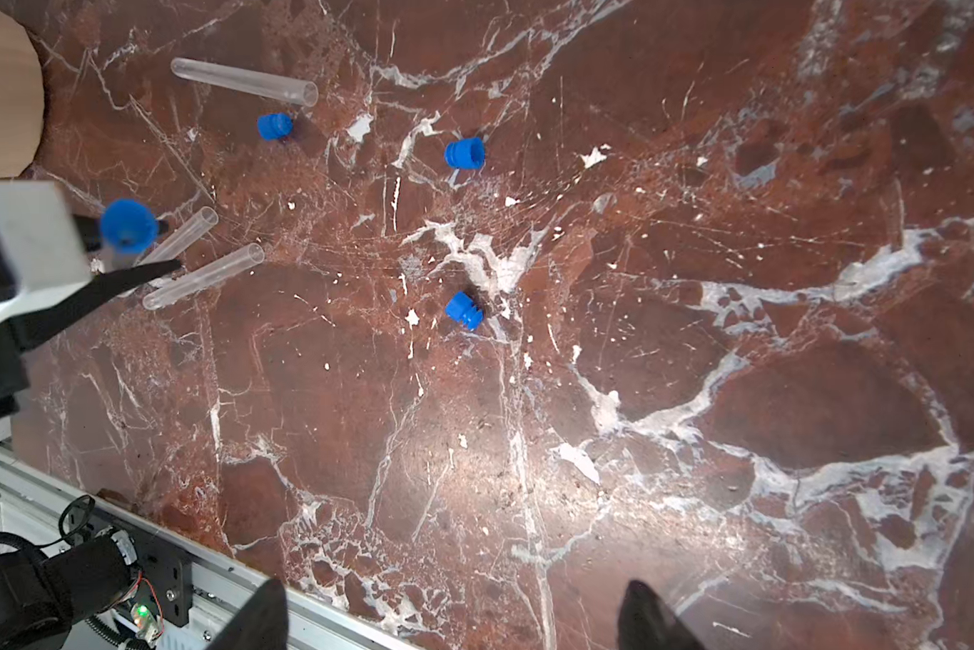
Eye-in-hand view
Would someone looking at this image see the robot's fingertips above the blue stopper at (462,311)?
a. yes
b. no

b

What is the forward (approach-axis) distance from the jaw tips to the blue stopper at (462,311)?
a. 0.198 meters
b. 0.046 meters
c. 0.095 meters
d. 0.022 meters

a

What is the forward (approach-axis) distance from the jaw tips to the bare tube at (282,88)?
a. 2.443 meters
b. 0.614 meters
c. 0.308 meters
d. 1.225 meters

c

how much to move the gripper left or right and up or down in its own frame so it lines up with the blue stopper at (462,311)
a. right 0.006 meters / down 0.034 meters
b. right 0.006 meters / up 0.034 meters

a

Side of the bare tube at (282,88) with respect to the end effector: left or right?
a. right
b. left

b

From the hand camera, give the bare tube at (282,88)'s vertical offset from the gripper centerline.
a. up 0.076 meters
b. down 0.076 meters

a

